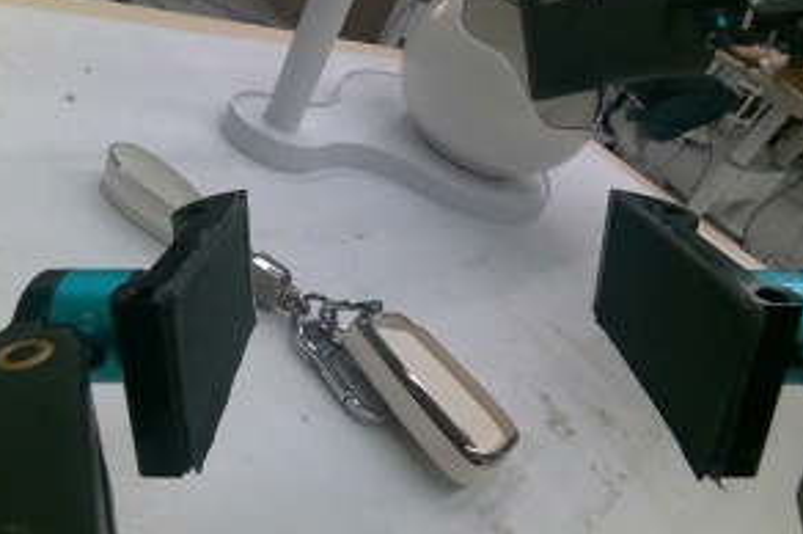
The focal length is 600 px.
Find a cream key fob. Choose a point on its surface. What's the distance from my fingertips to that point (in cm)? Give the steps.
Where the fingertips would meet: pixel (425, 268), depth ≈ 11.4 cm
Cream key fob: pixel (449, 414), depth ≈ 19.4 cm
Forward = object depth − fingertip depth = 19.4 − 11.4 = 8.0 cm
Right of the fingertips ≈ 1.5 cm
Down from the fingertips ≈ 5.3 cm
Total distance = √(forward² + right² + down²) = √(8.0² + 1.5² + 5.3²) = 9.7 cm
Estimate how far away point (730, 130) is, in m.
2.66
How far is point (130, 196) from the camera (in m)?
0.22
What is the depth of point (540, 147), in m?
0.35
